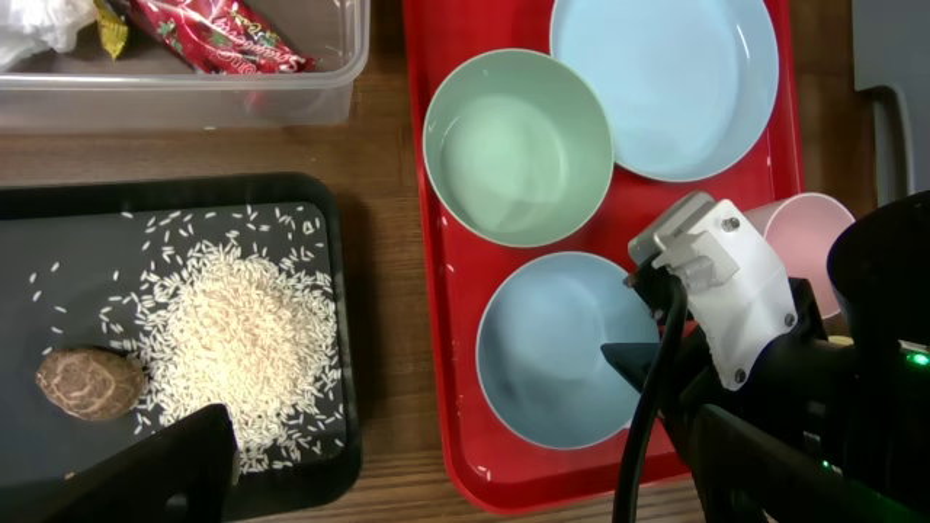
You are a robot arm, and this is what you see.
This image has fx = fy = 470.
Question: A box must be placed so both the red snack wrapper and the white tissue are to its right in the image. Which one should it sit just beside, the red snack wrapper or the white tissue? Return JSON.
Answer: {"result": "the white tissue"}

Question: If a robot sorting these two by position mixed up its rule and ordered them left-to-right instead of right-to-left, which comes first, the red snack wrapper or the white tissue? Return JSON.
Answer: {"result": "the white tissue"}

